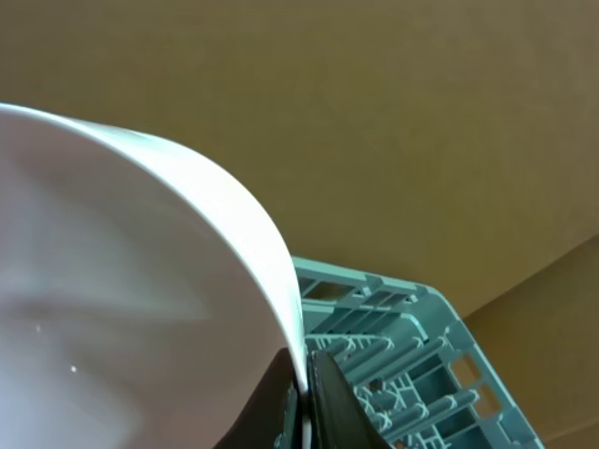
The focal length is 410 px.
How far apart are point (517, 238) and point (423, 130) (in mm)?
260

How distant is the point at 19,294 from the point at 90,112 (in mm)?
96

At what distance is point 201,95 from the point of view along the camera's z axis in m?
0.196

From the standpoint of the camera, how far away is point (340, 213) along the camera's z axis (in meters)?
0.306

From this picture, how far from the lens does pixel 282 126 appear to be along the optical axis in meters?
0.226

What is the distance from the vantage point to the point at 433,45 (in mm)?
216

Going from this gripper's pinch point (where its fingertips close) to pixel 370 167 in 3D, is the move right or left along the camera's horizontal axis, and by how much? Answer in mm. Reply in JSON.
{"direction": "right", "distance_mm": 48}

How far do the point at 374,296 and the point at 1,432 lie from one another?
11.22 inches

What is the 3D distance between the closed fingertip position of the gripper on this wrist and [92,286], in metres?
0.078

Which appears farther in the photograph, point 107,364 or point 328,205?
point 328,205

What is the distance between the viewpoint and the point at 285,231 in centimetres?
29.9

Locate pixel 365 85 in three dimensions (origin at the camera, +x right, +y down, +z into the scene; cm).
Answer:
(3.6, -7.7, 22.2)

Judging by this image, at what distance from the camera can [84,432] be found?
12.8cm

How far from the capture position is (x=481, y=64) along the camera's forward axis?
0.235m

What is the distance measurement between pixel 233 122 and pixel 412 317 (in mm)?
307

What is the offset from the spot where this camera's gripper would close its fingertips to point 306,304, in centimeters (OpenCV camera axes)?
(0.5, 2.7, 21.7)

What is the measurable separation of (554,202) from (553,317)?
0.813 feet

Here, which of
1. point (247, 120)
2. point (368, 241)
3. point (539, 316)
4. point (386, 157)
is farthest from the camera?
point (539, 316)

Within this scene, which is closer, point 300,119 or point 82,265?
point 82,265

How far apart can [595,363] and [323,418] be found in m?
0.633

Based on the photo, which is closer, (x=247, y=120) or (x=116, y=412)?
(x=116, y=412)

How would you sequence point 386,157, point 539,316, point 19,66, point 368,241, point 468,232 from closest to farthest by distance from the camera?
point 19,66
point 386,157
point 368,241
point 468,232
point 539,316

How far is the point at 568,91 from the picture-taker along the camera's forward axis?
280mm

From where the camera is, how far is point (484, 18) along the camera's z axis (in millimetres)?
212

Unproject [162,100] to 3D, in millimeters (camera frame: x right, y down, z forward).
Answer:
(-65, -59, 192)

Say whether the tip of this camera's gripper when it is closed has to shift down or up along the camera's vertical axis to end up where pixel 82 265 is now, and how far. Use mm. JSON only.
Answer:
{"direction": "up", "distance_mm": 22}

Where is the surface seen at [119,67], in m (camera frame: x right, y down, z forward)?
(-0.078, -0.068, 0.175)
